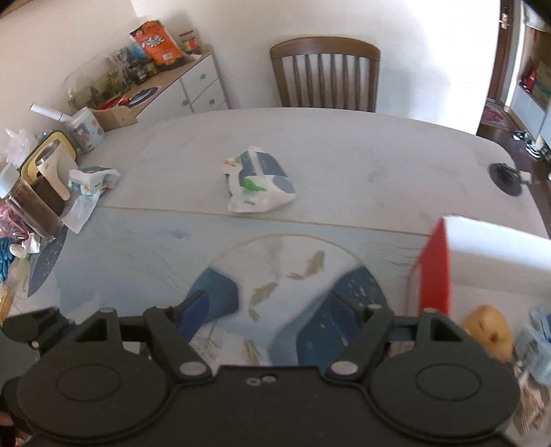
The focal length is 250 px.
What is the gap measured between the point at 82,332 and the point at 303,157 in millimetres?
398

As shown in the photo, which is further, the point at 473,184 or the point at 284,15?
the point at 284,15

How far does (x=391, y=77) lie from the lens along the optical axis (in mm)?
871

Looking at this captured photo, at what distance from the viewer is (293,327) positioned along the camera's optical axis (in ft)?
0.856

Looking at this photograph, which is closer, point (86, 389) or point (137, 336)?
point (86, 389)

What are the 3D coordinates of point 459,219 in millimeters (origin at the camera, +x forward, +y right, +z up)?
(173, 160, 13)

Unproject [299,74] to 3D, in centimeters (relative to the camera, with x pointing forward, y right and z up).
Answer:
(96.1, 12.9, 70.6)

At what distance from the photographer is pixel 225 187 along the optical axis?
40.0cm

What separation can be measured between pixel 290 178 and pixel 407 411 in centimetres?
36.8

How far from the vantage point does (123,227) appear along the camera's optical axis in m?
0.398

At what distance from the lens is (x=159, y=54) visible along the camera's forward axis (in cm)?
80.2

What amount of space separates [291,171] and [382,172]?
0.143 meters

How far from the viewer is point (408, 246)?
0.287m

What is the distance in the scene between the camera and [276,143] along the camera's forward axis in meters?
0.442

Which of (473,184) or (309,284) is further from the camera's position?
(473,184)

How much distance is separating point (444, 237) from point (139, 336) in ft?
0.690

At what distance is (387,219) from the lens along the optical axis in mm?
315

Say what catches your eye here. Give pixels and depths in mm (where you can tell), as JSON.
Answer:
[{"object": "wooden chair", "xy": [325, 74], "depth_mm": 941}, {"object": "black cable port", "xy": [506, 175]}, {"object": "yellow fruit", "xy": [489, 332]}]
